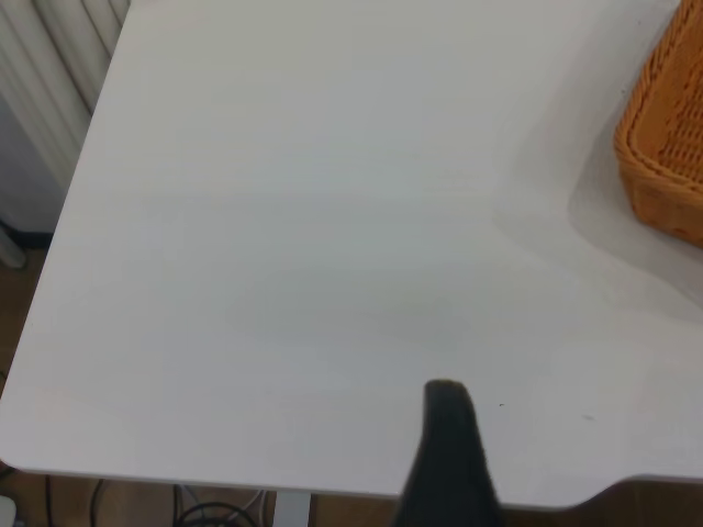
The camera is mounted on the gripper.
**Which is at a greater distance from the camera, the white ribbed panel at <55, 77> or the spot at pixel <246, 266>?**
white ribbed panel at <55, 77>

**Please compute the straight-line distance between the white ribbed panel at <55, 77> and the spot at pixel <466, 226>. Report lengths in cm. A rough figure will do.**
48

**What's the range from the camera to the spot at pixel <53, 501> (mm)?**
1285

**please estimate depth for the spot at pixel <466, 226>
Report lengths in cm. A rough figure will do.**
54

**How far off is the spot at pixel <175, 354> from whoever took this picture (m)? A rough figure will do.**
0.50

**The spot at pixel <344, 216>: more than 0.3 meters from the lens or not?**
Yes.

